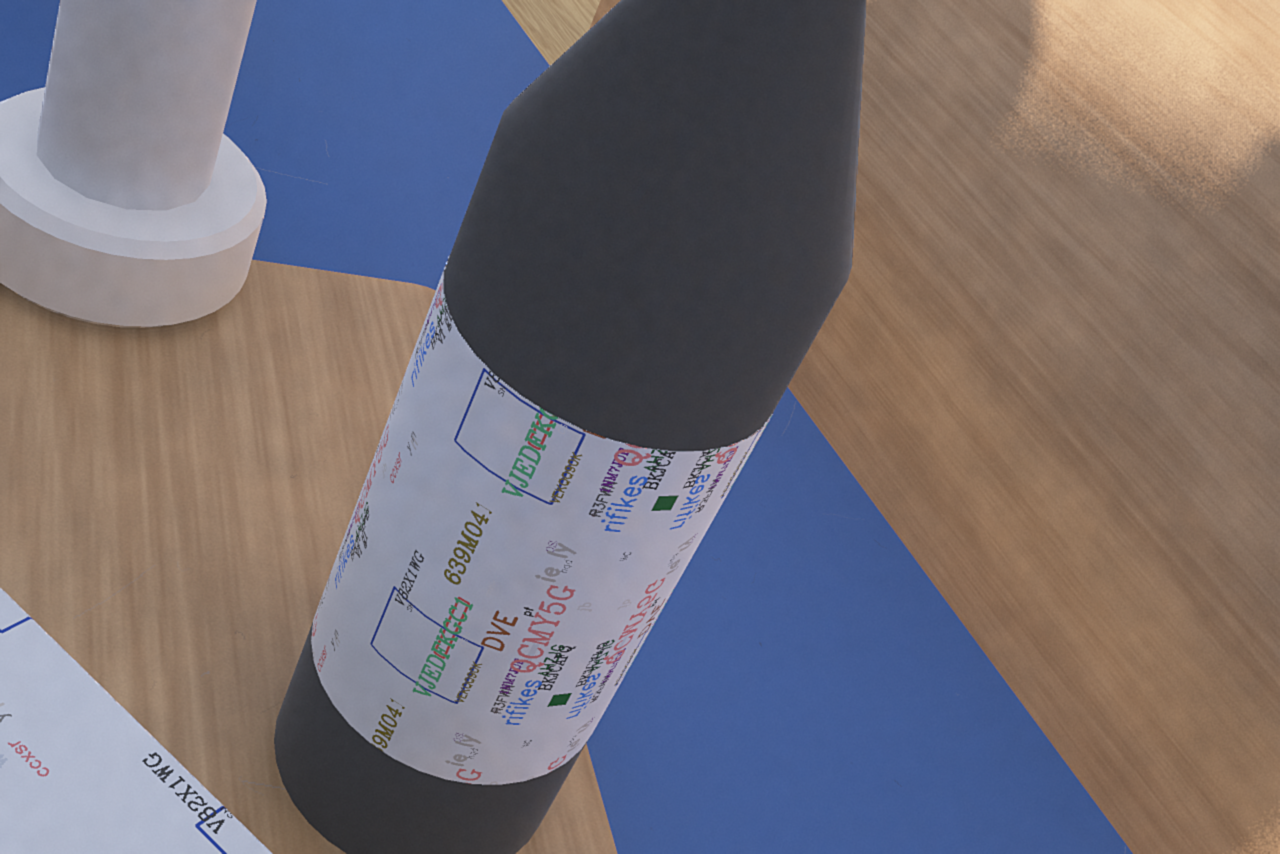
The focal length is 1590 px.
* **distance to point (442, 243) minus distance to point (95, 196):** 12 cm
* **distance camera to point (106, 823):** 31 cm
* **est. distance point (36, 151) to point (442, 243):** 16 cm
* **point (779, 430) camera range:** 61 cm
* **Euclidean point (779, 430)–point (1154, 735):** 19 cm
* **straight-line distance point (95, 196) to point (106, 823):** 24 cm
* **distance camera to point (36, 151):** 50 cm
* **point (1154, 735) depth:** 61 cm
